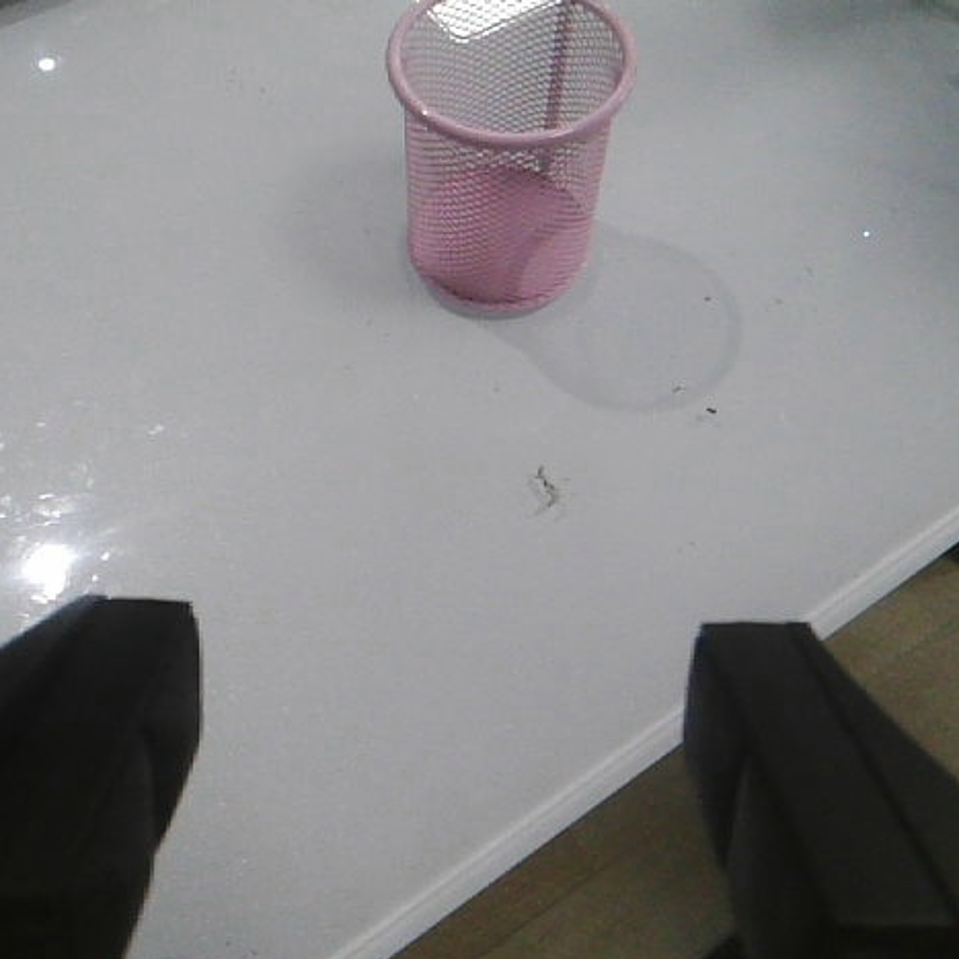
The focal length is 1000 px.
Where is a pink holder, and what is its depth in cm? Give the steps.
Location: (512, 87)
Edge pixels: (407, 156), (604, 156)
Size in the image = 604 - 407 = 197 px
Physical size ≈ 7.3 cm
Distance = focal length · physical size / size in the image = 1000 · 7.3 / 197 = 37.1 cm
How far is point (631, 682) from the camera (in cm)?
35.0
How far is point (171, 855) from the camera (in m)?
0.32
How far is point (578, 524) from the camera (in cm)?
37.9
